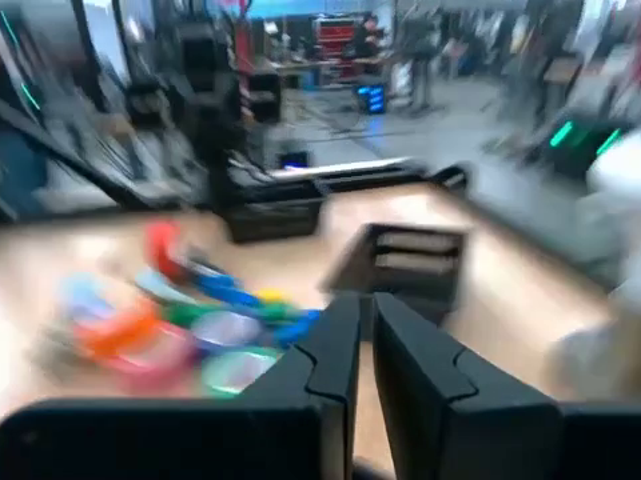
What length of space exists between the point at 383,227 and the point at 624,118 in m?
3.264

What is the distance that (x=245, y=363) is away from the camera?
1.068 feet

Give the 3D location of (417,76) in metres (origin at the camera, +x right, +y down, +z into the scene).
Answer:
(0.972, -1.640, 4.318)

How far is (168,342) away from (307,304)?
0.460ft

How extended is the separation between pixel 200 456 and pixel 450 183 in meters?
0.749

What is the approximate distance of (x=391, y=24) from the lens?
4.140 m

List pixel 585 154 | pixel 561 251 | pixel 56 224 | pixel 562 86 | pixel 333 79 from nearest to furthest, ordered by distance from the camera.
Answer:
pixel 561 251 → pixel 56 224 → pixel 585 154 → pixel 562 86 → pixel 333 79

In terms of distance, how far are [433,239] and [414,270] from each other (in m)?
0.040

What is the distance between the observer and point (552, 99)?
143.29 inches

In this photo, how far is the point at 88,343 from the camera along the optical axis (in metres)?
0.334

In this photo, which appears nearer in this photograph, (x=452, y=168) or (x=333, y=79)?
(x=452, y=168)

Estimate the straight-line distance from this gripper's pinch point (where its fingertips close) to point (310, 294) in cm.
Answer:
35.2

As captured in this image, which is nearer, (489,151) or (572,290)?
(572,290)

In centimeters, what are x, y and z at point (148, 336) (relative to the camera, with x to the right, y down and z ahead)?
(-13.9, 7.8, 35.2)

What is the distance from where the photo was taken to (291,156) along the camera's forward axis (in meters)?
2.765

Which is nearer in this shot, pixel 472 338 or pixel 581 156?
pixel 472 338

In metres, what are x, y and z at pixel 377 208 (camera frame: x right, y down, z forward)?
(0.090, -0.050, 0.685)

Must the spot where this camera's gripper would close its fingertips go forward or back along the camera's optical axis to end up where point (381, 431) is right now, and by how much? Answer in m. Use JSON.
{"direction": "forward", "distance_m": 0.180}

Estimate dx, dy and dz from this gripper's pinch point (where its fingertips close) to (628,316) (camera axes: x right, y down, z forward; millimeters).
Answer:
(197, 34, 179)

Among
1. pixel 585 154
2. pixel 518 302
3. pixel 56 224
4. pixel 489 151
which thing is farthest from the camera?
pixel 489 151

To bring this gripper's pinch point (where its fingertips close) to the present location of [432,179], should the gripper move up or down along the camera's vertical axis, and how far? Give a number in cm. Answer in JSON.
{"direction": "up", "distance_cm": 12.5}

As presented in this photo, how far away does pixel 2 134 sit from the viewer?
0.659 metres

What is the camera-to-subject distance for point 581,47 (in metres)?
3.376

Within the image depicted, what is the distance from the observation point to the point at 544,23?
3587mm

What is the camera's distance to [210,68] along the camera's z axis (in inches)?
21.50

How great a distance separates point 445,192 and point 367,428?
511 millimetres

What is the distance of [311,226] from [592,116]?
332.2 centimetres
